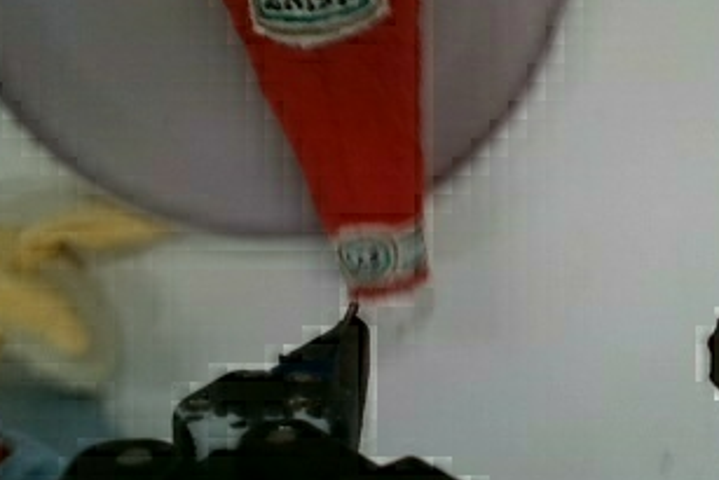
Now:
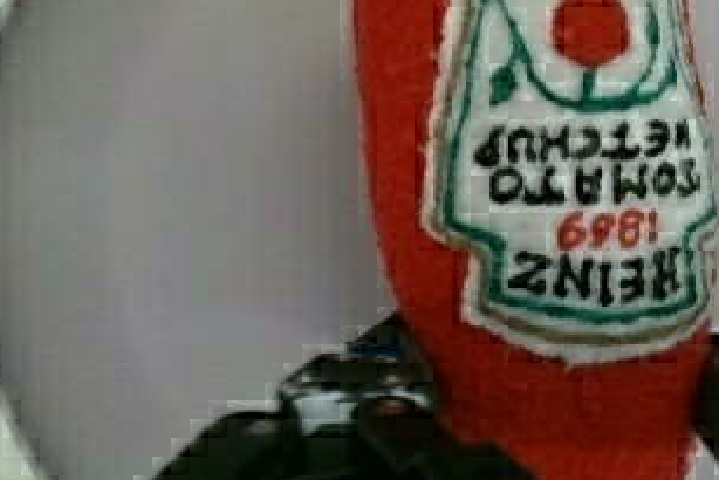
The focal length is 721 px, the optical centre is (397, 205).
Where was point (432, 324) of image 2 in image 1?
moved
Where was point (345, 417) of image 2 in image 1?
on the gripper
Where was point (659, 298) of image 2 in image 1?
moved
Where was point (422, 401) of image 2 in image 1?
on the gripper
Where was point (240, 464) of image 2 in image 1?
on the gripper
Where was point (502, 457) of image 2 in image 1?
on the gripper
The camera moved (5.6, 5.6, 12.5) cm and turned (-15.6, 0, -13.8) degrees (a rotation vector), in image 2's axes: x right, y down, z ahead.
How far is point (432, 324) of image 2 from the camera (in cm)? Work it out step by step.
Same point in image 1: it moved, so can't triangulate
Estimated depth ≈ 12.7 cm
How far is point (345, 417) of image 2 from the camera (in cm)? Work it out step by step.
Same point in image 1: it moves with the camera, so can't triangulate
Estimated depth ≈ 11.0 cm
